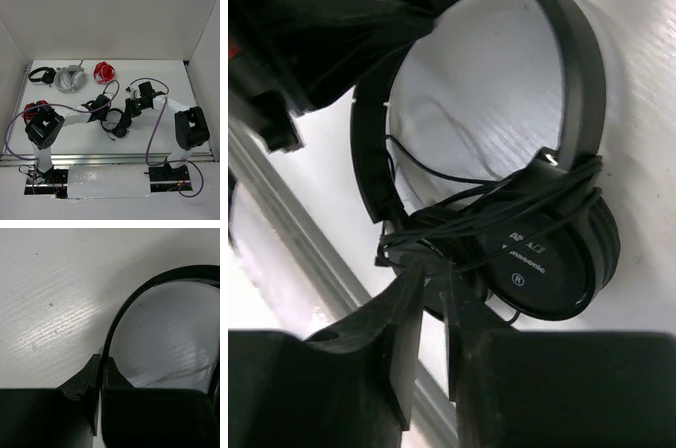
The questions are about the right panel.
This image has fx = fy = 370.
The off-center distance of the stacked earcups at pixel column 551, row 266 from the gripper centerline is 49 mm right.
